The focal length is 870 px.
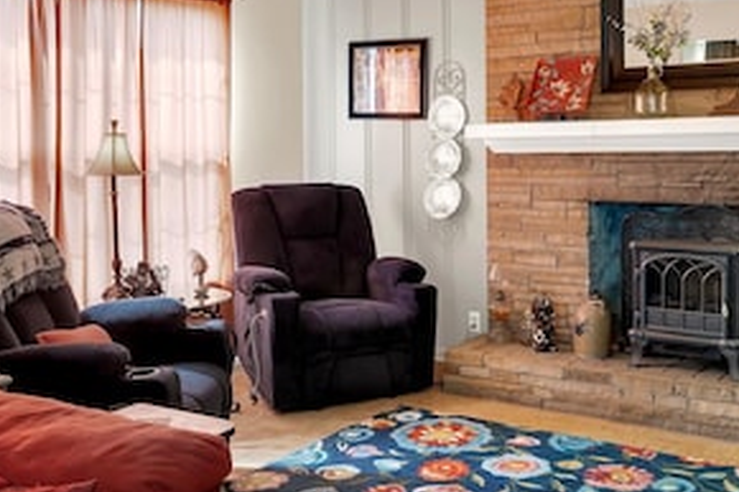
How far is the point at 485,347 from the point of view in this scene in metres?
4.74

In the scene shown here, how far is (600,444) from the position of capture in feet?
12.5

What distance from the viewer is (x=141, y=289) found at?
4.32 m

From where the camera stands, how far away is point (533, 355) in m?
4.59

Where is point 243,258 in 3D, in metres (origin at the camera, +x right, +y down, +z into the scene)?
(-0.68, 0.06, 4.72)

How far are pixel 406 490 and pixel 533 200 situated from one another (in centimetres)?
204

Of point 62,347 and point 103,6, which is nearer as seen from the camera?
point 62,347

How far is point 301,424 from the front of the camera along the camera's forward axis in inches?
163

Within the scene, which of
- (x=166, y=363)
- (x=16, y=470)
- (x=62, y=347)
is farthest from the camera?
(x=166, y=363)

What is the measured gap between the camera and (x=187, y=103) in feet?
16.0

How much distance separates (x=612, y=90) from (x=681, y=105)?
37 cm

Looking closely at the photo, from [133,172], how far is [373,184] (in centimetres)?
178

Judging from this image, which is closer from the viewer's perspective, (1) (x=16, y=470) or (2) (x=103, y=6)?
(1) (x=16, y=470)

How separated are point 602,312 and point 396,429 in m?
1.27

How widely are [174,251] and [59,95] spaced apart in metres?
1.09

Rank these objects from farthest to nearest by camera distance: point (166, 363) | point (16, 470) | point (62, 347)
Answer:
1. point (166, 363)
2. point (62, 347)
3. point (16, 470)

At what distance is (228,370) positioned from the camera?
364cm

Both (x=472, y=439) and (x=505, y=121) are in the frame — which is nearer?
(x=472, y=439)

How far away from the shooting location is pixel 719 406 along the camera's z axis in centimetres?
392

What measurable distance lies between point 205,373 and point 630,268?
232 cm

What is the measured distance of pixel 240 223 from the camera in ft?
15.5

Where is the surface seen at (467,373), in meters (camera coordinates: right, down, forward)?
(0.52, 0.66, 4.60)

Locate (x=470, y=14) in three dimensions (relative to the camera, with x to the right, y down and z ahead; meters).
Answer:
(0.59, -1.36, 4.99)
